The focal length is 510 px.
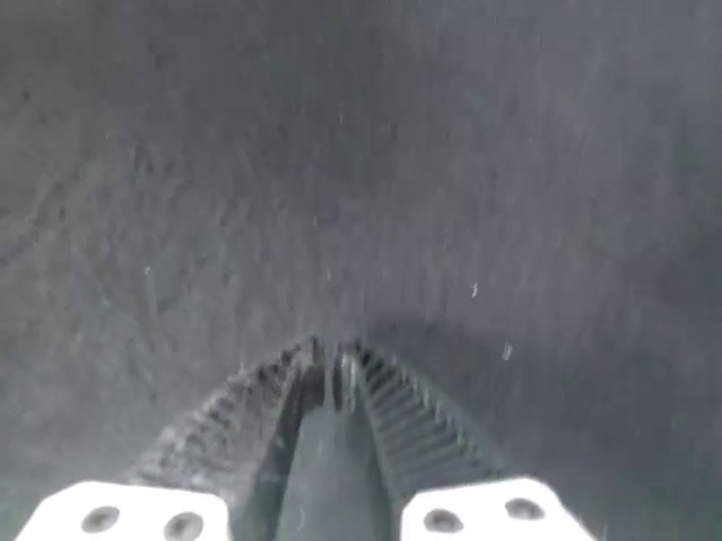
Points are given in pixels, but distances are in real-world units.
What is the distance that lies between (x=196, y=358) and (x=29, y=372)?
0.05 metres

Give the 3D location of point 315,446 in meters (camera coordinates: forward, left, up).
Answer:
(0.134, 0.012, -0.046)

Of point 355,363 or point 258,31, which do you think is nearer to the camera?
point 355,363

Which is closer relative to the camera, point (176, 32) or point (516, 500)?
point (516, 500)

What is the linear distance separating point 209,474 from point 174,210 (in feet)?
0.30

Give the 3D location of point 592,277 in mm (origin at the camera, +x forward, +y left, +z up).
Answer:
(145, -66, -2)

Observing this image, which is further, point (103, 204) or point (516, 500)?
point (103, 204)

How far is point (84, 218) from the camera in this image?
0.15 meters

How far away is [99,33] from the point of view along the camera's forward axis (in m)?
0.16

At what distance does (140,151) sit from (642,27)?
0.510 ft

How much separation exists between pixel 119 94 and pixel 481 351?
132 millimetres

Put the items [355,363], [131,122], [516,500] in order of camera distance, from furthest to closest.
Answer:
[131,122], [355,363], [516,500]

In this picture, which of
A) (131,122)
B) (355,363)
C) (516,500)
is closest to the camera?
(516,500)

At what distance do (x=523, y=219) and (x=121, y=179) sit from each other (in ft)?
0.39

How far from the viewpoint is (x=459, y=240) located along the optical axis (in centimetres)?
14.7

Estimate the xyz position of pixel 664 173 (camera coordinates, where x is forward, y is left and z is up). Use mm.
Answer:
(148, -89, 28)

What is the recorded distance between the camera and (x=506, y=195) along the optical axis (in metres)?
0.15

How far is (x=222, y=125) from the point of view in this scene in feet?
0.51

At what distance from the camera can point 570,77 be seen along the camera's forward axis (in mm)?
152

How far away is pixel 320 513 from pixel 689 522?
0.10 meters

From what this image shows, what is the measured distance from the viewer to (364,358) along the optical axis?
4.66 inches

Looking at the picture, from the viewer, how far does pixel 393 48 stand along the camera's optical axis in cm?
15.5

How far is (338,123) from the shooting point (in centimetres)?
15.3
